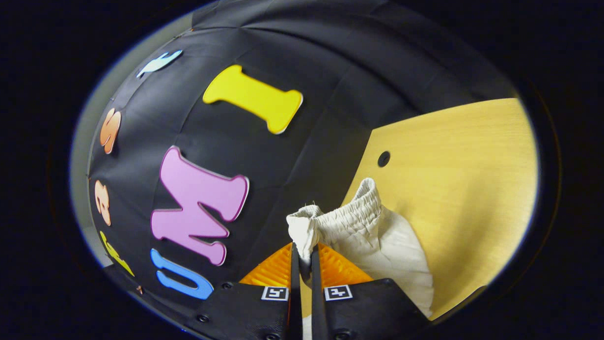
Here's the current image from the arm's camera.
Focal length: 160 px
Input: checking depth order, point (335, 279) or point (420, 218) nearer the camera?
Output: Point (335, 279), by the look of it.
Input: Camera-to-point (247, 235) range (cm)? Roughly is fine.
Output: Somewhere near 45 cm.
Input: Is point (212, 115) more in the foreground than point (389, 103)? Return a boolean.
Output: True
Input: Between point (386, 128) and point (420, 218), what's the distance (cm)? Roughly is fine.
Output: ~40 cm
Input: Check whether the distance from the camera to point (386, 128) exceeds 20 cm. Return a boolean.
Output: True
